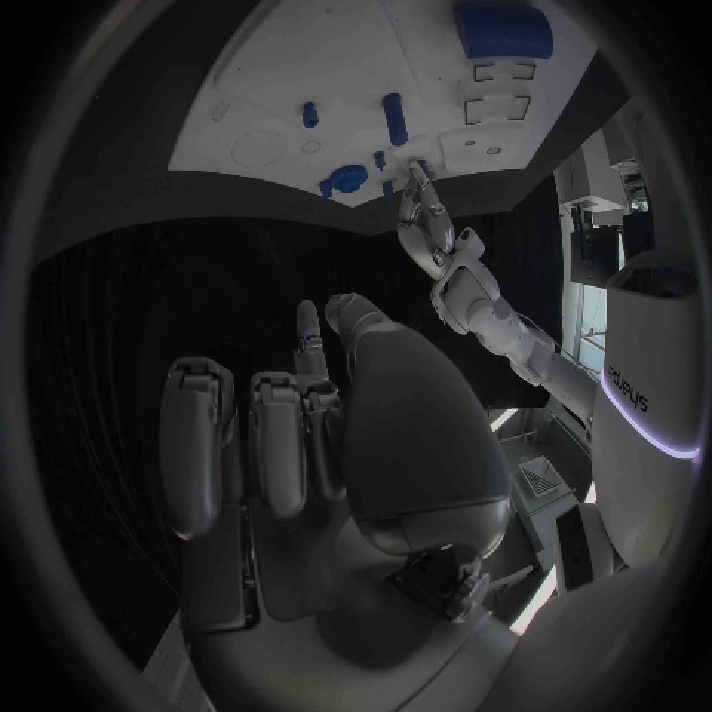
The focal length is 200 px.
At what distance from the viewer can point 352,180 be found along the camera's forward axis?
266 mm

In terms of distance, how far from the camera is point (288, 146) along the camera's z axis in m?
0.174

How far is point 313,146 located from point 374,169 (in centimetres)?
12.7

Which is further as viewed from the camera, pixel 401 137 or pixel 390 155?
pixel 390 155

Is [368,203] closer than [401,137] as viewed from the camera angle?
No

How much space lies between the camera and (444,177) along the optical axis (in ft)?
0.996

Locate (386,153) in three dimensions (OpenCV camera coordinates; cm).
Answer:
(4.9, -23.3, 22.8)

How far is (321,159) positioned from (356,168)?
60 millimetres

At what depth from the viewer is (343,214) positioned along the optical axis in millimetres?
490

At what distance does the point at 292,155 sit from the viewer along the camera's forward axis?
7.58 inches

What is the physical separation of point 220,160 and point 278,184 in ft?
0.377

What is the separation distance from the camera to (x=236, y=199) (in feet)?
0.832

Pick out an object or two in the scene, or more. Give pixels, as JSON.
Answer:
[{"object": "board", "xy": [267, 91]}]

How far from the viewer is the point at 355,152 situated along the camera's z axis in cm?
21.5

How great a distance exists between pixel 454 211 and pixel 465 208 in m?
0.042

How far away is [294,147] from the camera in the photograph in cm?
18.0

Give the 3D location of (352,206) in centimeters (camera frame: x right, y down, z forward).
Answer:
(0.1, -29.6, 44.4)

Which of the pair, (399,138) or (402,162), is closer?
(399,138)
